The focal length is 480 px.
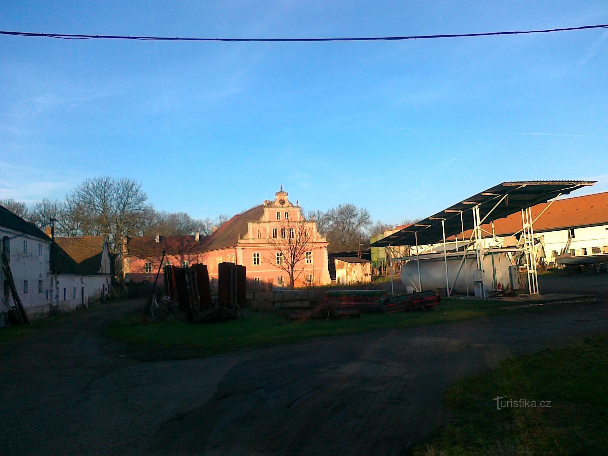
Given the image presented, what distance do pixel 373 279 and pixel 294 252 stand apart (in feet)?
63.9

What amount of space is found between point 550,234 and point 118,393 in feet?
172

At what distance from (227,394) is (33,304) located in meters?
24.2

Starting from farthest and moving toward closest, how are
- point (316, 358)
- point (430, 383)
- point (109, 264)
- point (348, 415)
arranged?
point (109, 264)
point (316, 358)
point (430, 383)
point (348, 415)

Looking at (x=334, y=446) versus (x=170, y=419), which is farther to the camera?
(x=170, y=419)

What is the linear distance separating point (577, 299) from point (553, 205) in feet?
131

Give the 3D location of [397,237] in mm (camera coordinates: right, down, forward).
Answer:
(6188, 620, 31703)

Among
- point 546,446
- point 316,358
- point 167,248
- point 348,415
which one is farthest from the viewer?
point 167,248

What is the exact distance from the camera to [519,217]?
57719 millimetres

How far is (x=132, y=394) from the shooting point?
334 inches

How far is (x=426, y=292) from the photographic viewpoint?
2208cm

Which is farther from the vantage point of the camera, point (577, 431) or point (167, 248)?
point (167, 248)

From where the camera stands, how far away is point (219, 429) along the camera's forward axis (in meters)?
6.32

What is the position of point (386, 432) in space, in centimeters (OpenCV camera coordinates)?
(102, 255, 597)

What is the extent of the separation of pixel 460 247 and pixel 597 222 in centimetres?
2523

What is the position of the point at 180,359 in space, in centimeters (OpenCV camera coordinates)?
(-316, 335, 1221)

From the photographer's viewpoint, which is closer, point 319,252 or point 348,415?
point 348,415

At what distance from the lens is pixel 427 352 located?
11156mm

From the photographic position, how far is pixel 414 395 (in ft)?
24.9

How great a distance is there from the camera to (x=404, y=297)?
2217 cm

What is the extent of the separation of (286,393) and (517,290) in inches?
847

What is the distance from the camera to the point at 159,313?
22.9m

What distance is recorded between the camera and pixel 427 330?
15008 millimetres
